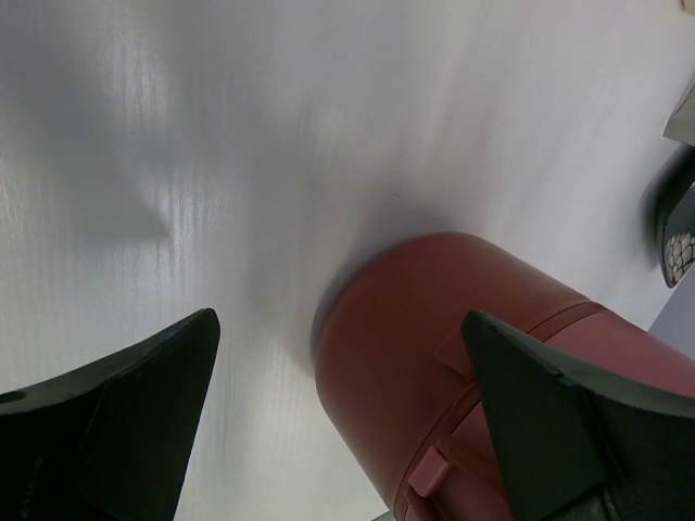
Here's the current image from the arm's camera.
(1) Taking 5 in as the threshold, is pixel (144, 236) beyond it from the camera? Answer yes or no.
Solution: Yes
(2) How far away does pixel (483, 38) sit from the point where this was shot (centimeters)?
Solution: Somewhere near 19.7 cm.
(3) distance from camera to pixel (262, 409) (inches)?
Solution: The depth is 9.7 in.
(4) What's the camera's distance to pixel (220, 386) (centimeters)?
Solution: 21.8 cm or so.
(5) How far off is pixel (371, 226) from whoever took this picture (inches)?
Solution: Around 8.6 in.
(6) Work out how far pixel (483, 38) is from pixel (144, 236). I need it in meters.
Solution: Best guess: 0.174 m.
